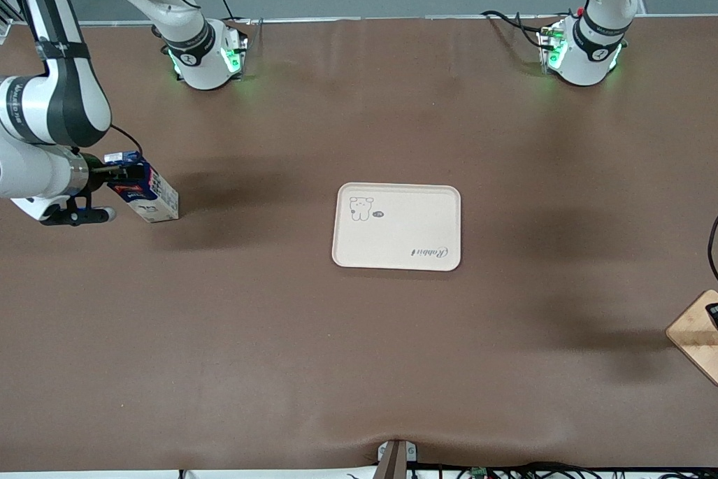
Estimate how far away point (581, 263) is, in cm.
108.8
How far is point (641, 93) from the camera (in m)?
1.254
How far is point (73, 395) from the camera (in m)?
1.006
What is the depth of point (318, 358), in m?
1.027
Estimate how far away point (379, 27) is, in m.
1.337
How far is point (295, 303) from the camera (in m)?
1.074
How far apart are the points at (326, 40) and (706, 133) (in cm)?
106.5
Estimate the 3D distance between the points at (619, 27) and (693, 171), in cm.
41.3
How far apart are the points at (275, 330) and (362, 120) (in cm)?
58.1
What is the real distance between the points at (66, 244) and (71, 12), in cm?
69.0
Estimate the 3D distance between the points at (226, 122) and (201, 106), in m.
0.095
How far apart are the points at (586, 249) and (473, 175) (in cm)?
32.7
